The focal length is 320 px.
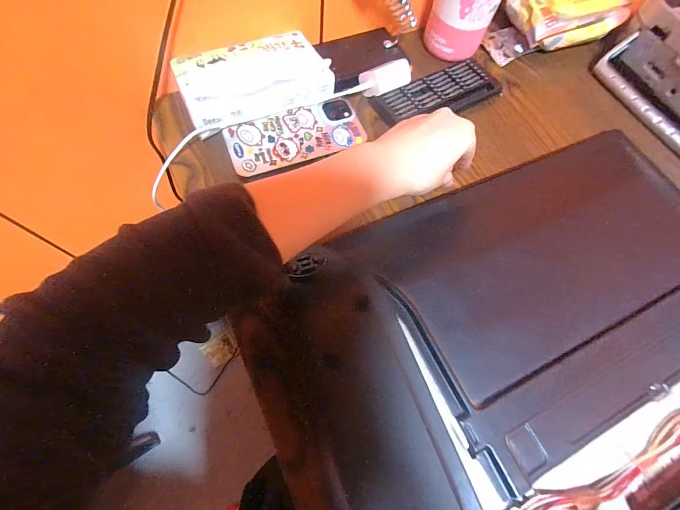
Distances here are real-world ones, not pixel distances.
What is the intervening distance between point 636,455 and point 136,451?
95.7 centimetres

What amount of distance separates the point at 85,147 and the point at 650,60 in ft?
3.024

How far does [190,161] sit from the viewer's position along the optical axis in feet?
1.061

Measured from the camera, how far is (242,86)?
311 mm

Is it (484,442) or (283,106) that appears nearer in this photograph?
(484,442)

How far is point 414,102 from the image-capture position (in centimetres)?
36.7

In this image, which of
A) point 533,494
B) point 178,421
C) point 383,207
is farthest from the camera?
point 178,421

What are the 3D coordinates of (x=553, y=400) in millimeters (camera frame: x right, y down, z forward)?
(152, 104, 228)

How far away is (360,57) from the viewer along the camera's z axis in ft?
1.298

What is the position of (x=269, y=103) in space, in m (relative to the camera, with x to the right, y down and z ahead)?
(-0.072, -0.154, 0.325)

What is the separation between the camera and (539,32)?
0.395 meters

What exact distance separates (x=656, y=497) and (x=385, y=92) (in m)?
0.401

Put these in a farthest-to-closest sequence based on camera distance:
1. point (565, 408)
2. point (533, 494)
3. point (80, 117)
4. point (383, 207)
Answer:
point (80, 117) > point (383, 207) > point (565, 408) > point (533, 494)

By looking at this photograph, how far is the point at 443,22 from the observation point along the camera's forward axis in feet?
1.234

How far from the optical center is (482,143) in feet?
1.205

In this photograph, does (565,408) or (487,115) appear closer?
(565,408)

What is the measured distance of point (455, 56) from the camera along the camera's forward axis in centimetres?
40.5

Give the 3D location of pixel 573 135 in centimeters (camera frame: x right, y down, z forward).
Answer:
(28.1, -14.4, 38.5)

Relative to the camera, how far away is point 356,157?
0.701 feet

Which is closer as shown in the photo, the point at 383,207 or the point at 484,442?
the point at 484,442

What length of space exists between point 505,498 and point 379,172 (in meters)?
0.226

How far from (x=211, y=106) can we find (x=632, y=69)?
52.4 centimetres

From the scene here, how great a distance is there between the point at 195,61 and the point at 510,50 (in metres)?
0.393
